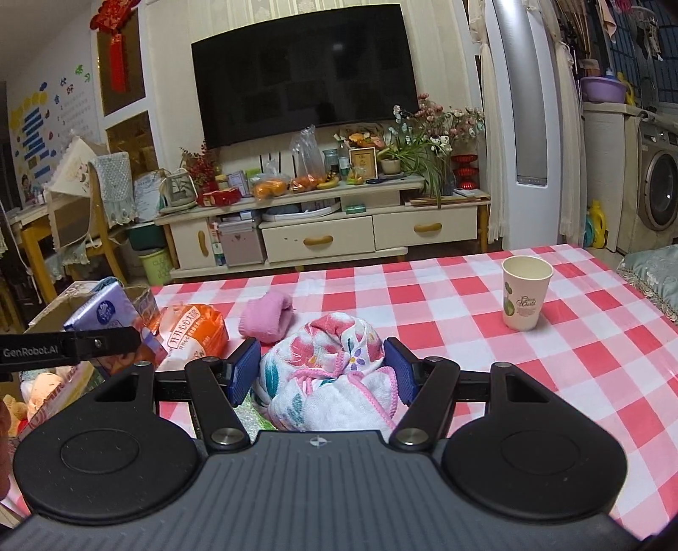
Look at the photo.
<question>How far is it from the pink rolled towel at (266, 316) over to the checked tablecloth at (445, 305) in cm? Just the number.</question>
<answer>26</answer>
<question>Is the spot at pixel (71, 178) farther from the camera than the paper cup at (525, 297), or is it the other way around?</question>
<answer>spot at pixel (71, 178)</answer>
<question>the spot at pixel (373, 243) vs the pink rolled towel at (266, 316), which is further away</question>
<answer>spot at pixel (373, 243)</answer>
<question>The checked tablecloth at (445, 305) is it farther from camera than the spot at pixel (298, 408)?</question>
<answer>Yep.</answer>
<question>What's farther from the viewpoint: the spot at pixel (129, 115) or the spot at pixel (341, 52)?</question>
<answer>spot at pixel (129, 115)</answer>
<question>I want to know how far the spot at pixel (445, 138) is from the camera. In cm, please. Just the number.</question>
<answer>136</answer>
